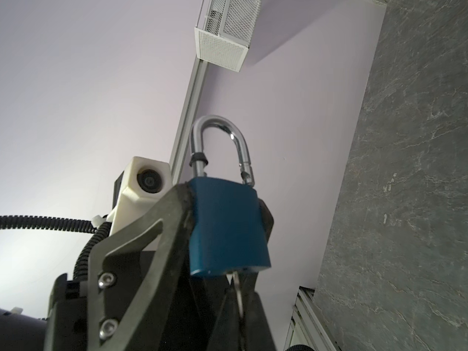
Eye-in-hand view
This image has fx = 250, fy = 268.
closer to gripper tips (the padlock near column 228, row 226, the thin metal key near column 239, row 290):
the thin metal key
